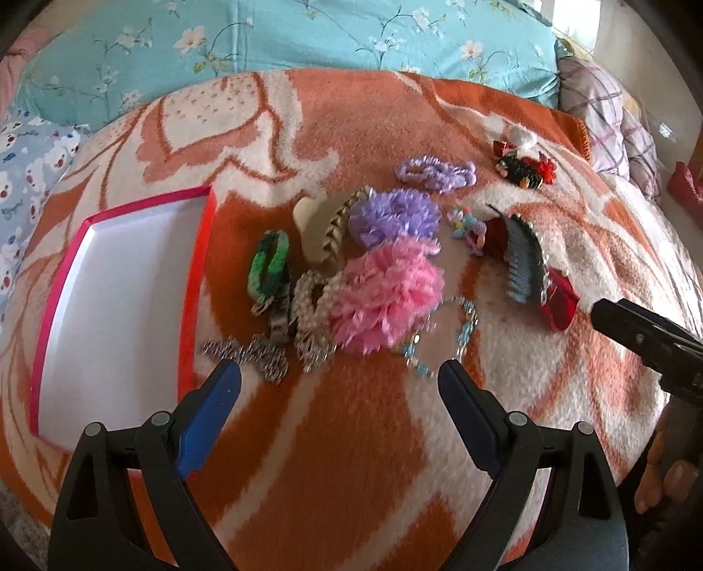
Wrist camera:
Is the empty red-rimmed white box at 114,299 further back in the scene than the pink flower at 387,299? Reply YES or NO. YES
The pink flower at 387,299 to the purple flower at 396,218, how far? About 8.7 cm
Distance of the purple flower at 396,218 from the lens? About 21.6 cm
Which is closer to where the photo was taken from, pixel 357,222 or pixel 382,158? Pixel 357,222
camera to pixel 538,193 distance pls About 28.2 cm
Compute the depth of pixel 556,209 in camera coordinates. About 26.6 cm
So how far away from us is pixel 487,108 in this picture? About 41.5 cm
